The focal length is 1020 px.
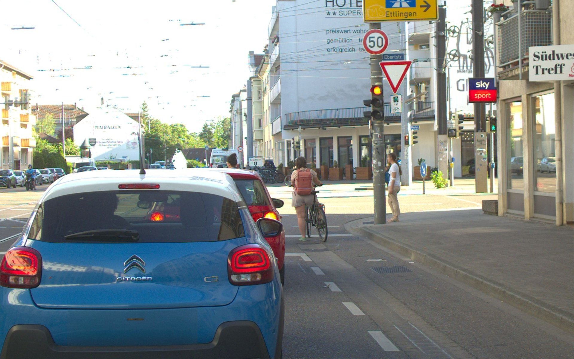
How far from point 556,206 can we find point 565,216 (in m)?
1.22

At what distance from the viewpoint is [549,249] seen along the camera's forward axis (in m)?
15.2

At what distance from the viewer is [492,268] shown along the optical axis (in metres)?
13.2

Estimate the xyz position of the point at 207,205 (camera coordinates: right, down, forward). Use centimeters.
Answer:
(-45, 17, 589)

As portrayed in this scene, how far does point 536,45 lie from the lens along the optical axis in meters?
19.1

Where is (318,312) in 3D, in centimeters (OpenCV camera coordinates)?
(34, 141, 1065)

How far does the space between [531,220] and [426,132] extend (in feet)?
152

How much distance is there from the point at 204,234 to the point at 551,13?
577 inches

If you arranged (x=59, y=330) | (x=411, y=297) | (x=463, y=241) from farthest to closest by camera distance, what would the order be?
1. (x=463, y=241)
2. (x=411, y=297)
3. (x=59, y=330)

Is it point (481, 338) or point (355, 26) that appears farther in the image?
point (355, 26)

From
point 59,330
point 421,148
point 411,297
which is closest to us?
point 59,330

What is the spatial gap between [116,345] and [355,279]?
8.75m

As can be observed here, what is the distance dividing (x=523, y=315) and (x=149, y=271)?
5.53m

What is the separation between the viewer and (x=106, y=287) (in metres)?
5.58

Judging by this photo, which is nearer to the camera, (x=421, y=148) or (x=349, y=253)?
(x=349, y=253)

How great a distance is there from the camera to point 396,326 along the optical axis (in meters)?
9.79

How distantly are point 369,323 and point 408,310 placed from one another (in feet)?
3.70

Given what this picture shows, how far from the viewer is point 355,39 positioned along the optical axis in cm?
7408

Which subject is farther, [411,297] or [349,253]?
[349,253]

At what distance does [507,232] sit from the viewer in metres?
18.5

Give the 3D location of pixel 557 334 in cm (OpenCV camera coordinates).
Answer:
(241, 139, 905)

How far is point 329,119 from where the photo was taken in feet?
242

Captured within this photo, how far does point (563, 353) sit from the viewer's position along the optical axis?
8171 mm
